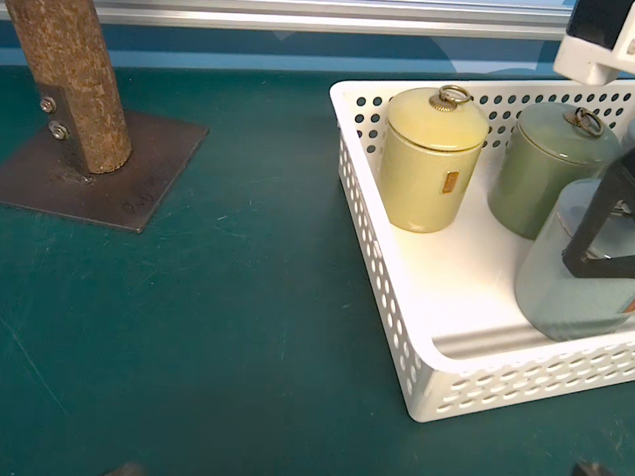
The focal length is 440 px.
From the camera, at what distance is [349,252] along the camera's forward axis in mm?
344

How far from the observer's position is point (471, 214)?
37.1 centimetres

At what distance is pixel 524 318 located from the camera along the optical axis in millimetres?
309

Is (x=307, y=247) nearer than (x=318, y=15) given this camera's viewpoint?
Yes

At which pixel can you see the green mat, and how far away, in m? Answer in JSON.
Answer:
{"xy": [216, 342], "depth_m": 0.293}

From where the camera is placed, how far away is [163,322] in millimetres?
301

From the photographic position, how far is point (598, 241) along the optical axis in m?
0.241

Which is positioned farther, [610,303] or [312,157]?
[312,157]

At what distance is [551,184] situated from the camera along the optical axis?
0.320 meters

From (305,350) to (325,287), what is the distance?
0.049 metres

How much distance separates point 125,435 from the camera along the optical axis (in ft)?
0.841

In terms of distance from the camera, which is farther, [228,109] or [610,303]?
[228,109]

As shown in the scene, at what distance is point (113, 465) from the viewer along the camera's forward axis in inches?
9.69

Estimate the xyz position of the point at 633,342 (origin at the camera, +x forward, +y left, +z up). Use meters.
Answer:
(0.222, -0.171, -0.053)

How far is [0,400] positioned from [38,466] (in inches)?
1.83

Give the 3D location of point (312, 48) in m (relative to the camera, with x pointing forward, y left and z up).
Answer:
(0.535, 0.003, 0.218)

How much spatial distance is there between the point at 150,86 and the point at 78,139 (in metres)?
0.145

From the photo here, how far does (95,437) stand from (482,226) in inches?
11.96
